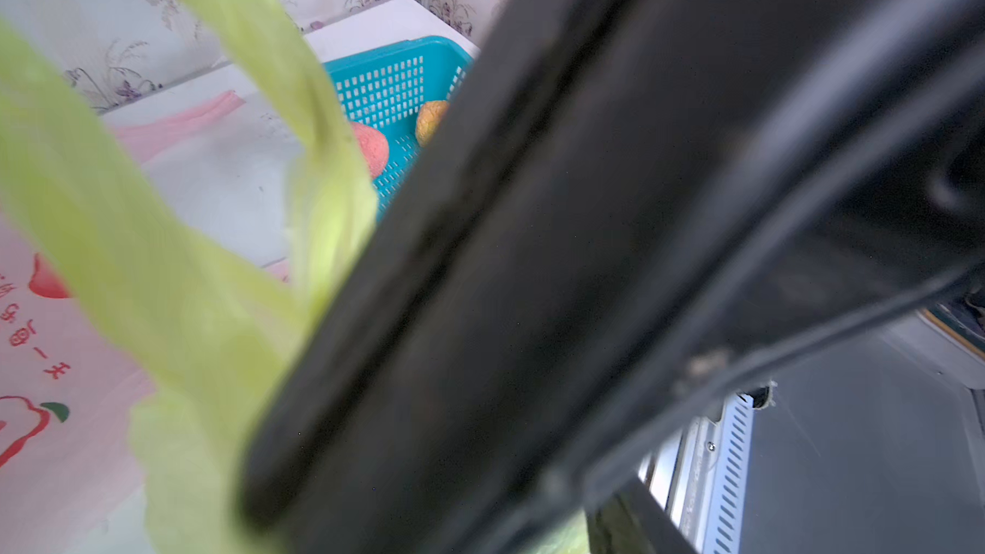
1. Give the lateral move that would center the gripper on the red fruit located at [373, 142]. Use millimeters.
left 144mm
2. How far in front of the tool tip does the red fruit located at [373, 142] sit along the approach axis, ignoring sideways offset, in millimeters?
approximately 384mm
